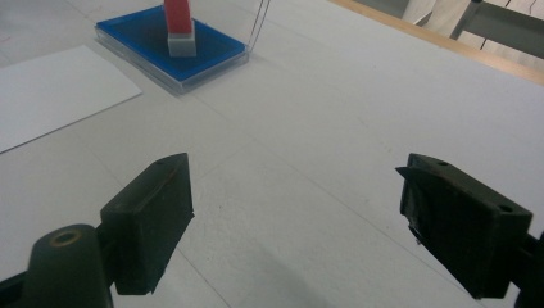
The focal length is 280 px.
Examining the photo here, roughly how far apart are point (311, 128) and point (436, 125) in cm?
12.2

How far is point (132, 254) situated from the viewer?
6.6cm

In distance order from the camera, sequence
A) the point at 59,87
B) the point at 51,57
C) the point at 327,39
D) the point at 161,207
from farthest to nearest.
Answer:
1. the point at 327,39
2. the point at 51,57
3. the point at 59,87
4. the point at 161,207

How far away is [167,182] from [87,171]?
13.9 cm

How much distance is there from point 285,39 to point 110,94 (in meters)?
0.20

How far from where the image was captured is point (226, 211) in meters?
0.17

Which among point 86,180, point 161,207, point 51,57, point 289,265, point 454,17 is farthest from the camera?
point 454,17

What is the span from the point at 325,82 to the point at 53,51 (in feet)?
0.88

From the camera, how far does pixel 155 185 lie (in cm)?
7.5

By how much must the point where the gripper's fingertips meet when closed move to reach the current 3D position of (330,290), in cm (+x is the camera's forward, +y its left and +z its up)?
(3.7, -2.3, -6.7)

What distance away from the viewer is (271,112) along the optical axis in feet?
0.79

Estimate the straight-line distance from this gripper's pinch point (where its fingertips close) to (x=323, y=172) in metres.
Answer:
0.10

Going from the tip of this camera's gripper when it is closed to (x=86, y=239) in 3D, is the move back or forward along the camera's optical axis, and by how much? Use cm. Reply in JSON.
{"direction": "back", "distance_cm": 5.3}

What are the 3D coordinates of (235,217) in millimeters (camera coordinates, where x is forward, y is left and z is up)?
(172, 22, -39)

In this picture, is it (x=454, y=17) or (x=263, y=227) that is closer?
(x=263, y=227)

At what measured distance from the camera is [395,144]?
23.2 cm

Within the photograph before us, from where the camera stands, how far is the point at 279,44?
1.058 ft

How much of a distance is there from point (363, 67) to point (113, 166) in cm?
26.3

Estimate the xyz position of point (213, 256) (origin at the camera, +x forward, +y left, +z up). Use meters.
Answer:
(0.155, 0.032, -0.057)

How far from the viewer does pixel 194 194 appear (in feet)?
0.59

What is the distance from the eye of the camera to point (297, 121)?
0.24m

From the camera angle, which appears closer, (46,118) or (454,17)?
(46,118)

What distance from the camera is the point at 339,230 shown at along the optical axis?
6.85 inches

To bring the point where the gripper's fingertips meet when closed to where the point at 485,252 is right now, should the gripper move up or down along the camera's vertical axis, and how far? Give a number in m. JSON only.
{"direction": "down", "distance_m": 0.017}

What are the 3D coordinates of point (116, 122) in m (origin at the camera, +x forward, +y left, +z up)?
(0.213, 0.119, 0.024)

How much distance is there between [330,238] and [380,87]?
182 mm

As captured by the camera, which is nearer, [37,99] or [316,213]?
[316,213]
